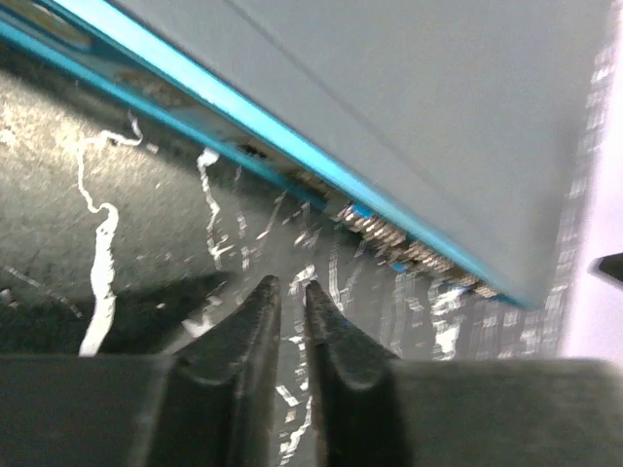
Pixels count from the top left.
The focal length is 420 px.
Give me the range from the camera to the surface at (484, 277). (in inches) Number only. 9.1
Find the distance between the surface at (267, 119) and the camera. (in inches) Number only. 3.9
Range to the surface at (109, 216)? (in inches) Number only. 4.6
